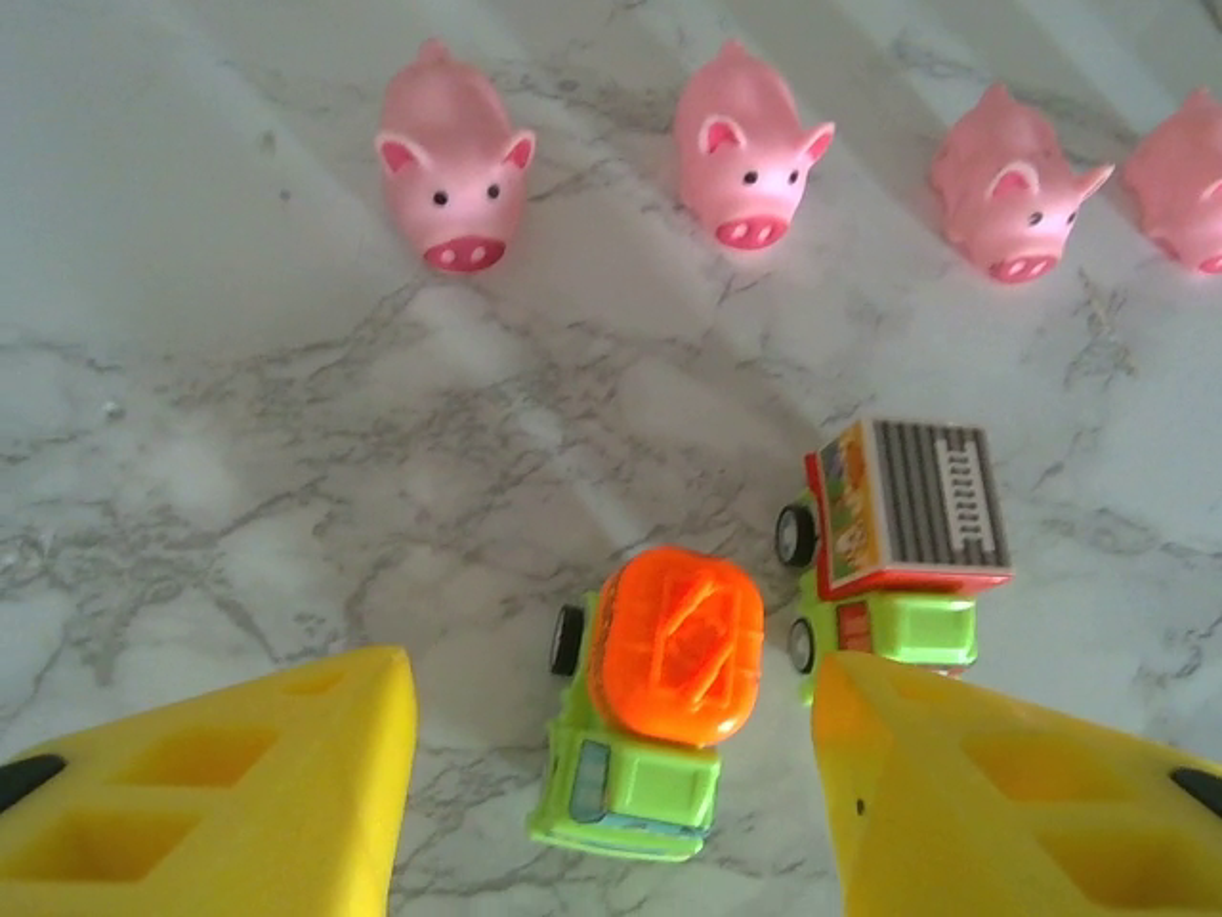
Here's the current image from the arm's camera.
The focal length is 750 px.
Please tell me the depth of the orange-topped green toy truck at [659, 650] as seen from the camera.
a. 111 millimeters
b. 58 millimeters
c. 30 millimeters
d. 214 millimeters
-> a
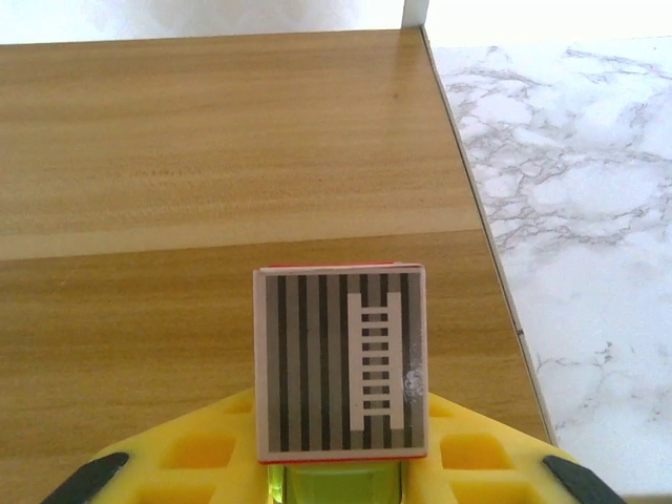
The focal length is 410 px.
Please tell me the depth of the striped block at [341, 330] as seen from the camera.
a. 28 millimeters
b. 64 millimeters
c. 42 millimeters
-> b
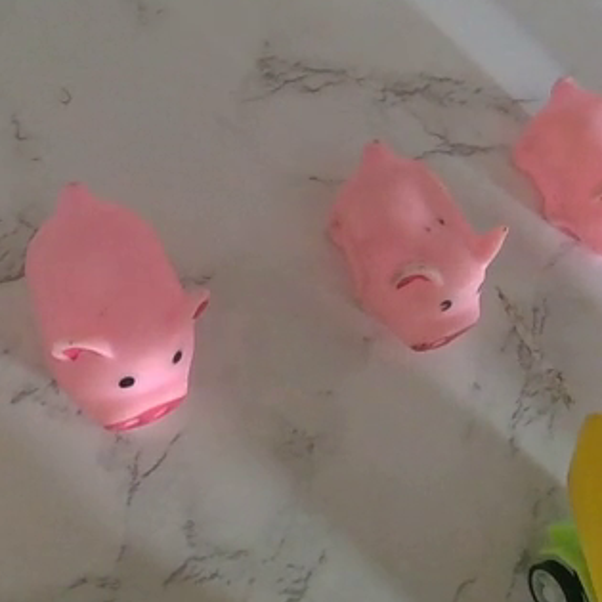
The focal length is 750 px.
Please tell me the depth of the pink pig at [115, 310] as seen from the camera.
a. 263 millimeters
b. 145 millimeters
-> b
